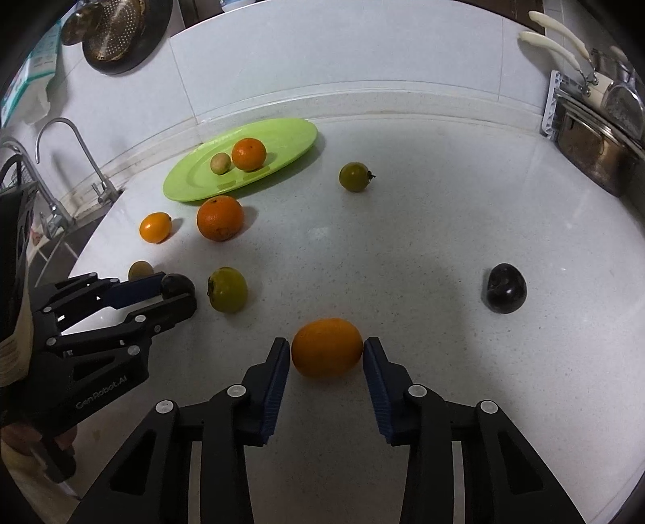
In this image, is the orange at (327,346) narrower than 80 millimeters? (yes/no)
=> Yes.
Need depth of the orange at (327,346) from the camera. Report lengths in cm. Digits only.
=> 10.8
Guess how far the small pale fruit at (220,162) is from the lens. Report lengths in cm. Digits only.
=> 25.9
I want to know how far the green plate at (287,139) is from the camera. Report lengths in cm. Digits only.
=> 29.6
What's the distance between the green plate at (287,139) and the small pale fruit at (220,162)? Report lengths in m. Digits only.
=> 0.096
